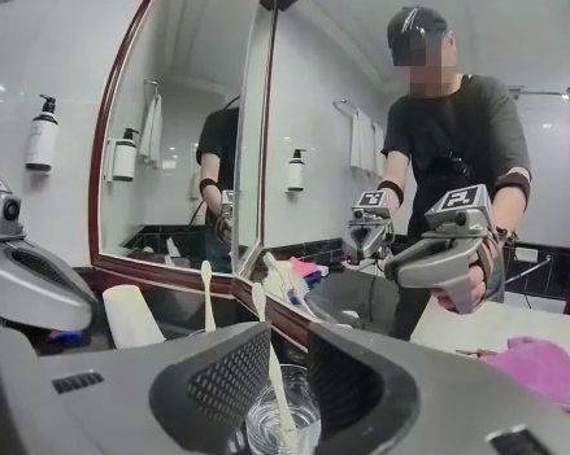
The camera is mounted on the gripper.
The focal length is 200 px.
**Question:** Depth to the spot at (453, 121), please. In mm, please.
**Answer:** 461 mm.

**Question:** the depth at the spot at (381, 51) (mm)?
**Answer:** 1009 mm.

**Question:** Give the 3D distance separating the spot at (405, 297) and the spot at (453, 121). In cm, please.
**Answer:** 60.0 cm.

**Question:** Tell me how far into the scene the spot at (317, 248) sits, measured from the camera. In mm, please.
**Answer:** 964 mm.

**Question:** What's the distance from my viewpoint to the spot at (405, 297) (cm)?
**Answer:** 54.1 cm.

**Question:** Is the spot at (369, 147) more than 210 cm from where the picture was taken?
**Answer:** No.

